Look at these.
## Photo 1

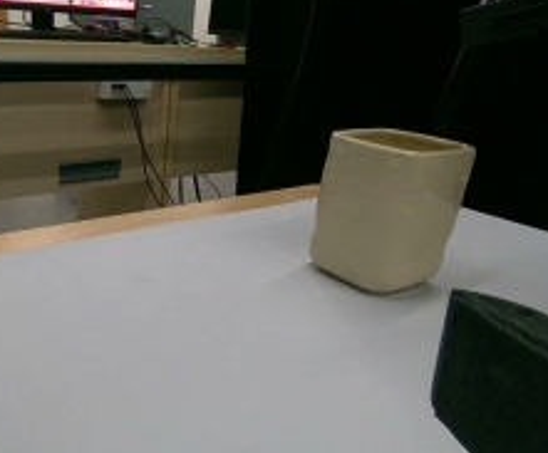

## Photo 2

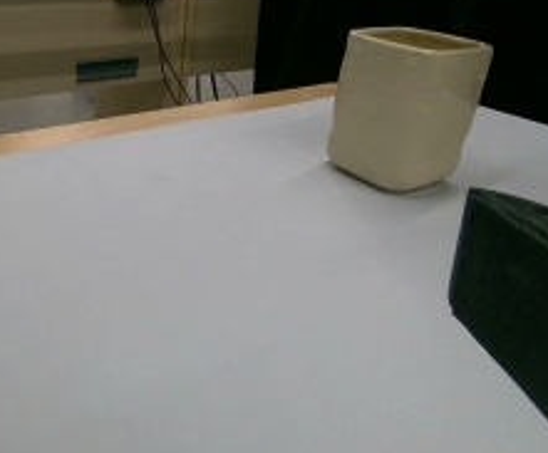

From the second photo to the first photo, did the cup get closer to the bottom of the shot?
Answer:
yes
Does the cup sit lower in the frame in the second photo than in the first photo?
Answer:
no
